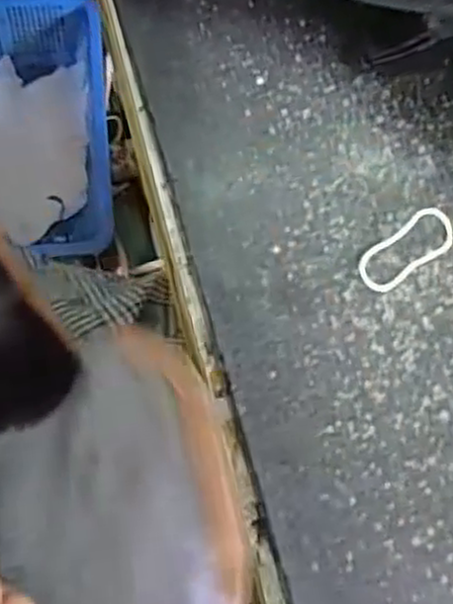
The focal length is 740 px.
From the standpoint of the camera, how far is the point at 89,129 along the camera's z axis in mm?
1107

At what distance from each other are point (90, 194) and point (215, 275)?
0.814 meters

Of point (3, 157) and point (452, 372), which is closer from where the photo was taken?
point (452, 372)

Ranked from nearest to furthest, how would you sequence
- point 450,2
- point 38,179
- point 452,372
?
point 450,2, point 452,372, point 38,179

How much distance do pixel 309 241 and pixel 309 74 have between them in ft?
0.277

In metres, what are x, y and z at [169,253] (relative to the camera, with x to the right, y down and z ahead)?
(-0.028, -0.025, 0.363)

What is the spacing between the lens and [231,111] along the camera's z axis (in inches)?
13.91

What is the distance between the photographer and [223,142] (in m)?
0.349

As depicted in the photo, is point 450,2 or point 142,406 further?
point 142,406

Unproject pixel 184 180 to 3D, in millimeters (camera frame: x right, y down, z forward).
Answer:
(-20, -57, 343)

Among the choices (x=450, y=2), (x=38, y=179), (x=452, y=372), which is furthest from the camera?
(x=38, y=179)

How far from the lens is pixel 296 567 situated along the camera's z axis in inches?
12.94

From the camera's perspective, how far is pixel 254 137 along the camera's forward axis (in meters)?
0.351

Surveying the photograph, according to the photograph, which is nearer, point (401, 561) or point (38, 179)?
point (401, 561)

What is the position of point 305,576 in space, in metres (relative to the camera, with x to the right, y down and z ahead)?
(0.031, 0.111, 0.329)

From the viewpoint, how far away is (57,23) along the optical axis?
110.5 cm

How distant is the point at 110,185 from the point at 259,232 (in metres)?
0.795

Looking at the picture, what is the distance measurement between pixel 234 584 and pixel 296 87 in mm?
221

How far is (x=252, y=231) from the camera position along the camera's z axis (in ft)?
1.128

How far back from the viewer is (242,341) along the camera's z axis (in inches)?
13.27

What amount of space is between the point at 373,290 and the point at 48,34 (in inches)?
37.38

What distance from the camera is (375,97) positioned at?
363mm

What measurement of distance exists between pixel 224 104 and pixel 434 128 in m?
0.103
